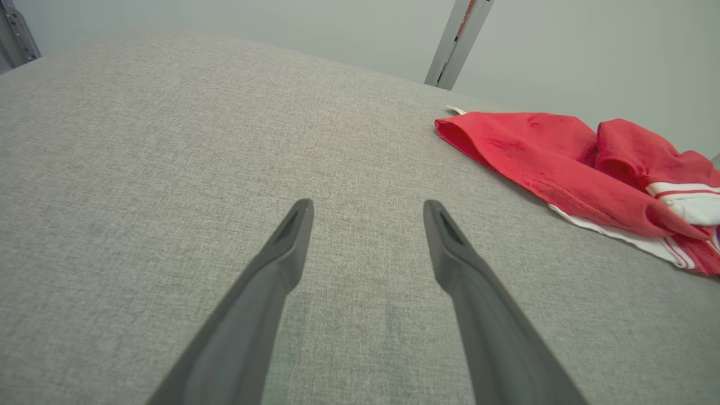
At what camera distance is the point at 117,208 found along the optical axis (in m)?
0.148

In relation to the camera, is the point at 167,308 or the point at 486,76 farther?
the point at 486,76

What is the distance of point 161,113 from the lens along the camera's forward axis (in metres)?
0.207

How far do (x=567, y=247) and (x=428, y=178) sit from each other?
11.7cm

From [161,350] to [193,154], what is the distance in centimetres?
12.2

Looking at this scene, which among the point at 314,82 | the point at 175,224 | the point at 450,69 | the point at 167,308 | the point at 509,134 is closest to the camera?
the point at 167,308

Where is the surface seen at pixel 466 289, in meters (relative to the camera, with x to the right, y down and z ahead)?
(0.028, 0.025, 0.071)

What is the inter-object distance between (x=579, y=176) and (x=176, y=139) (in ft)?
1.031

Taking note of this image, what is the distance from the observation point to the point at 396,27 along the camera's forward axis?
0.598 meters

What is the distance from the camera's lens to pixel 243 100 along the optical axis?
0.241 m

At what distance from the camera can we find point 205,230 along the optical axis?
0.497 feet

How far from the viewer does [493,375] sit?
0.055 metres

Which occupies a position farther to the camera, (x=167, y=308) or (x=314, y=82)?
(x=314, y=82)

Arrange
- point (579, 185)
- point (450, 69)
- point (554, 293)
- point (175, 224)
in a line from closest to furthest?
point (175, 224)
point (554, 293)
point (579, 185)
point (450, 69)

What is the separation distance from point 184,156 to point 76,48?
226 mm

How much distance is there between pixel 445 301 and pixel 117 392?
156mm

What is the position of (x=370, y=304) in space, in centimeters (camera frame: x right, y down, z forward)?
(0.6, 5.9, 14.6)

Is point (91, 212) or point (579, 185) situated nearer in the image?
point (91, 212)

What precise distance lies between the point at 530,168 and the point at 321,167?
17.8cm

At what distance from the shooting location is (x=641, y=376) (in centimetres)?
15.2

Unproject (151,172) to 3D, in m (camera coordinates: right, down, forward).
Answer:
(-0.131, -0.013, 0.168)

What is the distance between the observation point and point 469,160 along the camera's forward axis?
9.93 inches

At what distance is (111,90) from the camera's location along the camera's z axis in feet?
0.710
